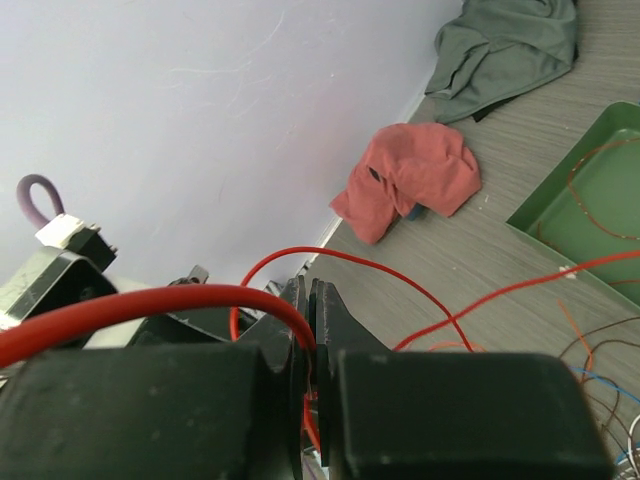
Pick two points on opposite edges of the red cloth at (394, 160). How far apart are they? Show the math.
Actual size ~ 15.1 cm
Endpoints: (383, 128), (412, 208)
Size in pixels = sqrt((412 - 383)**2 + (208 - 128)**2) = 85 px
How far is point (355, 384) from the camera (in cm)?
3.2
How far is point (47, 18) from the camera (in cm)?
49.3
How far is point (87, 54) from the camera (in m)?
0.53
